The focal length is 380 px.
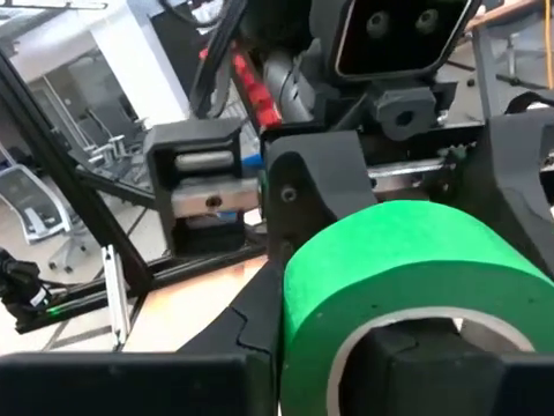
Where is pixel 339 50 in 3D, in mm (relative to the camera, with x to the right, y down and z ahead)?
(23, -59, 140)

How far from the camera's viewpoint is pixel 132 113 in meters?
4.602

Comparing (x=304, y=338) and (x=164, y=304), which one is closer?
(x=304, y=338)

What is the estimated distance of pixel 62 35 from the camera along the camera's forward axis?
13.559 ft

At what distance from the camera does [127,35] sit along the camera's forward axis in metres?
4.332

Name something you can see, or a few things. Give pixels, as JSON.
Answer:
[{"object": "green ring-shaped tape roll", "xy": [431, 294]}]

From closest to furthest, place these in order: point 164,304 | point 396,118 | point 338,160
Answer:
point 338,160, point 396,118, point 164,304

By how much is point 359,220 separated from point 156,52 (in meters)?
5.004

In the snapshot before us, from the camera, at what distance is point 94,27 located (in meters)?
4.203

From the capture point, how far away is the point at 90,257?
3.258 metres

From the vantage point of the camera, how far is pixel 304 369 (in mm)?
73

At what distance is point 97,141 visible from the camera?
4.508 m

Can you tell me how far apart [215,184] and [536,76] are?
11.343 feet

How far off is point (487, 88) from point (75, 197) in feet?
8.690

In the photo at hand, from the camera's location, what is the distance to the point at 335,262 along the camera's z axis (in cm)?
7.4

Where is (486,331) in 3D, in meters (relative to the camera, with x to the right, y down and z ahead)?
(0.042, 0.025, 0.076)

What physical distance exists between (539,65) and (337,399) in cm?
370.0

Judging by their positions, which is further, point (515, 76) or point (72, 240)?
point (72, 240)
